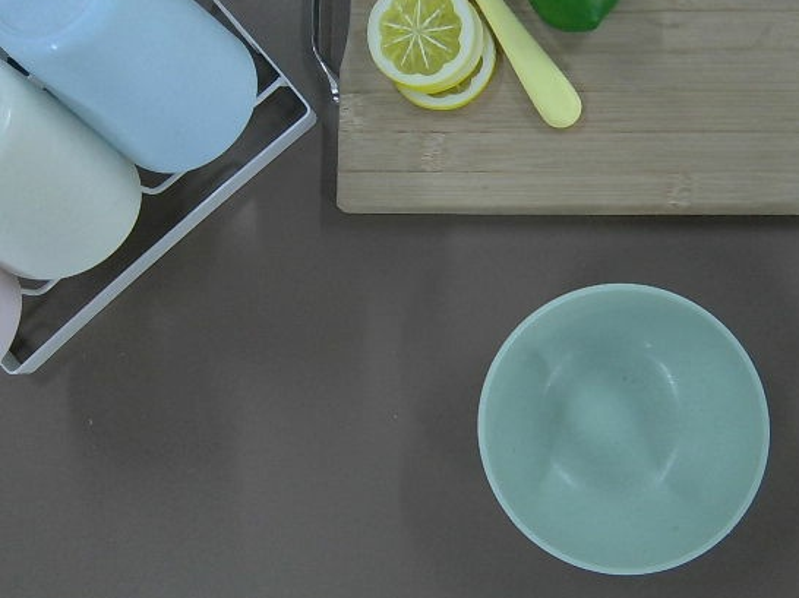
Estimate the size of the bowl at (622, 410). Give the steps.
Actual size ≈ 13.6 cm
Edges: (479, 429), (769, 429)
Apparent size = 769 - 479 = 290 px
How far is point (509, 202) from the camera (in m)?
0.38
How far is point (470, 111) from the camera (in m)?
0.38
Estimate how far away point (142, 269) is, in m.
0.40
